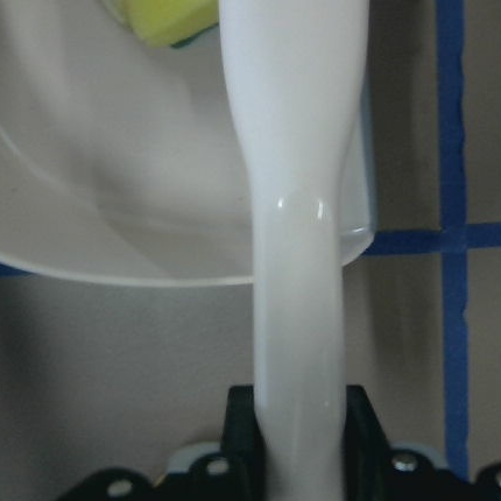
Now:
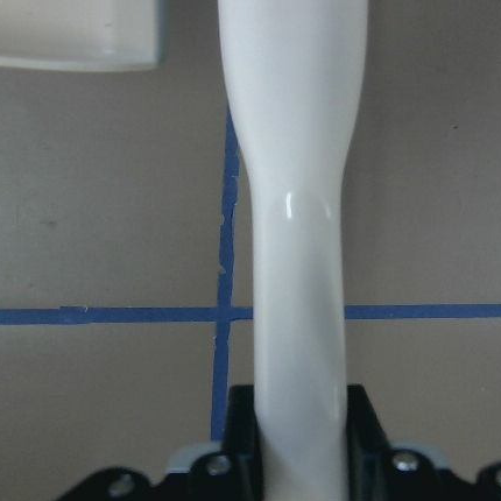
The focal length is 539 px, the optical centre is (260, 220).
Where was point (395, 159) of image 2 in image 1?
out of view
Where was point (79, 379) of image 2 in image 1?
out of view
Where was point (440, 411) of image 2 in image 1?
out of view
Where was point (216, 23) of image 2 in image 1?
[420, 370]
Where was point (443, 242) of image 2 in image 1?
out of view
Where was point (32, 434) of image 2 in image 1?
out of view
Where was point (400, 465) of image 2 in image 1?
on the gripper
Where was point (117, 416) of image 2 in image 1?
out of view
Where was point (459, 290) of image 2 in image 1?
out of view
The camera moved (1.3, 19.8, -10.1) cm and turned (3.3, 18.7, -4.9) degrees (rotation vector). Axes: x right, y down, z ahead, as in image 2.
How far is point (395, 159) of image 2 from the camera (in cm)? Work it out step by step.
Match in image 1: out of view, so can't triangulate
Estimated depth ≈ 36.5 cm
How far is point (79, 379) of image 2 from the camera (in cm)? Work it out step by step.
Match in image 1: out of view, so can't triangulate
Estimated depth ≈ 34.6 cm
